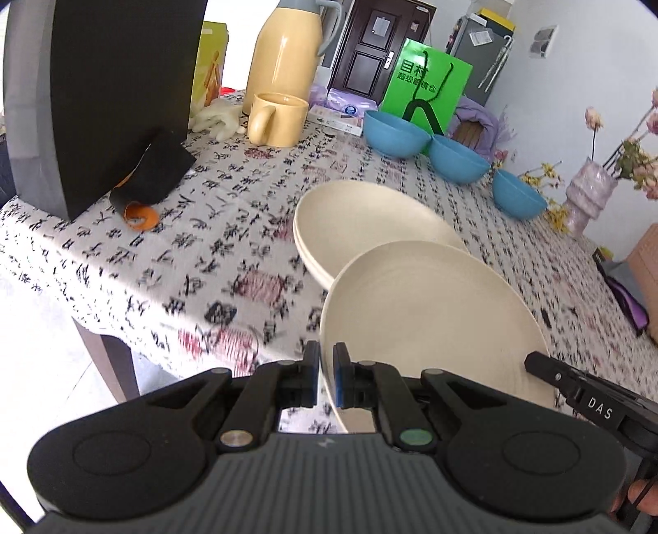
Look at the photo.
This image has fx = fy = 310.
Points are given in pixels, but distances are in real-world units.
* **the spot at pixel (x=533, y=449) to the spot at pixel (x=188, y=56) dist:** 49.0 cm
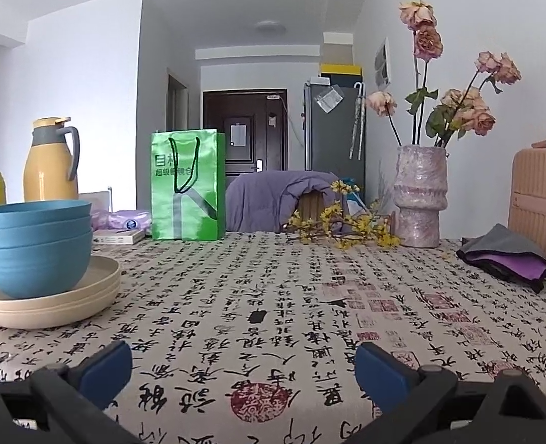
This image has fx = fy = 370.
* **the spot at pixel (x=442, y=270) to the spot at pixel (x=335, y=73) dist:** 327.7 cm
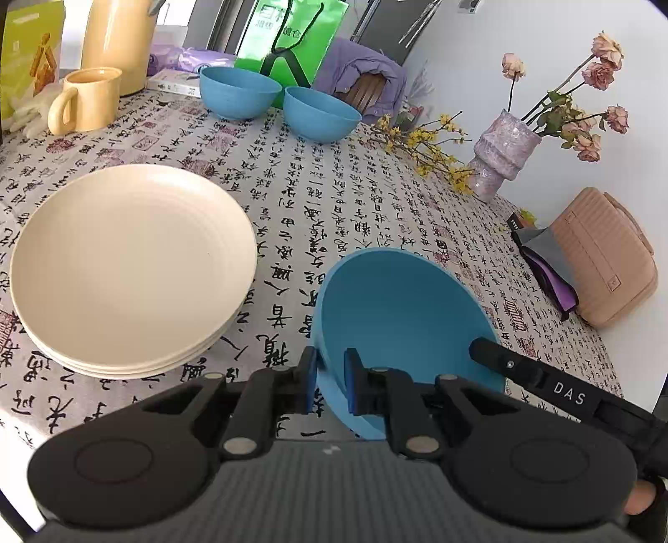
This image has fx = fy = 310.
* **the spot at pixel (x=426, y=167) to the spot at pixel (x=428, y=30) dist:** 263.4 cm
